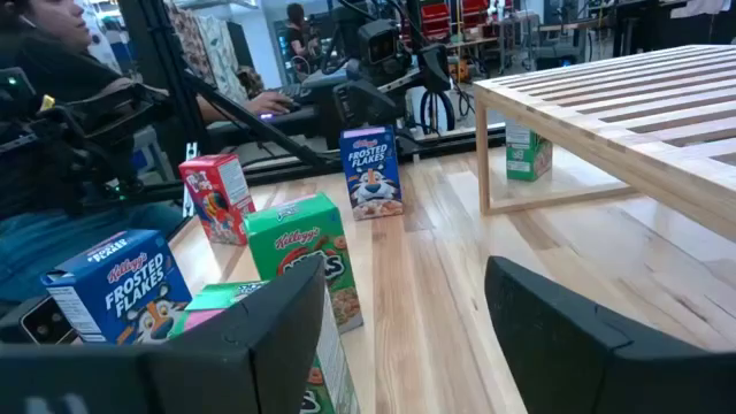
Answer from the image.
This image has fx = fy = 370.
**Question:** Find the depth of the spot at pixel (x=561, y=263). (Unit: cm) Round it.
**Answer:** About 38 cm

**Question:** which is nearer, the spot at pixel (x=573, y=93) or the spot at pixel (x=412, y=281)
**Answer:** The spot at pixel (x=573, y=93)

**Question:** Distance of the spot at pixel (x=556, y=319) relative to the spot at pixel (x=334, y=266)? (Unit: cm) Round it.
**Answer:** About 25 cm

